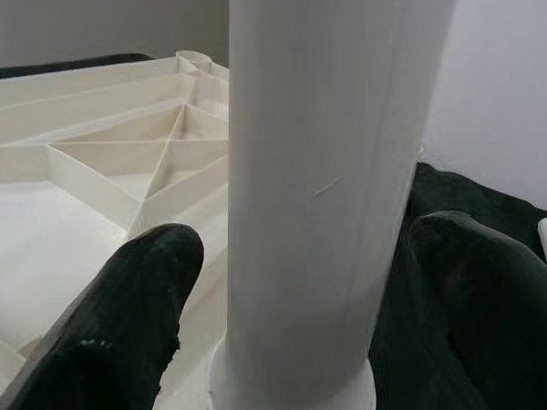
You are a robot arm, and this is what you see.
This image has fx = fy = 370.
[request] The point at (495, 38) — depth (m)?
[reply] 0.421
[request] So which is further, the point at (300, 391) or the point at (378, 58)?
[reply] point at (300, 391)
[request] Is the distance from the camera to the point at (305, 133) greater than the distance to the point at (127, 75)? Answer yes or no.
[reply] No
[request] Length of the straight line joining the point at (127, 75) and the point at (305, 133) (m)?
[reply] 0.454
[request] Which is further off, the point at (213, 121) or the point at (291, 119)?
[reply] point at (213, 121)
